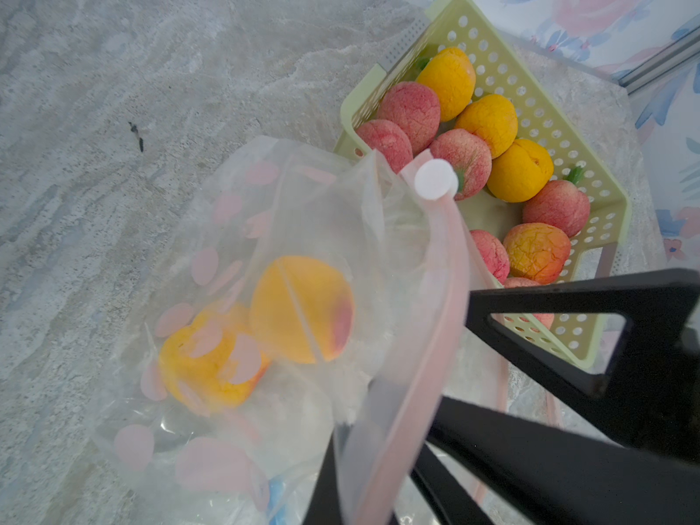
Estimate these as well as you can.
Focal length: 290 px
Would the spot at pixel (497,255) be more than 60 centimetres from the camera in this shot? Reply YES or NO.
NO

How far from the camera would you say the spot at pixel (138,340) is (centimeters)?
20.5

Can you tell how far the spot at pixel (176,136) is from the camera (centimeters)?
24.0

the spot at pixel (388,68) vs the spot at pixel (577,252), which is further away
spot at pixel (577,252)

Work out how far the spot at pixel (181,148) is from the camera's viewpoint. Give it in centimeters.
24.0

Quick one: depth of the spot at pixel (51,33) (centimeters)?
22.1

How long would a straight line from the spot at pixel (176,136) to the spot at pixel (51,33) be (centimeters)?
10.5

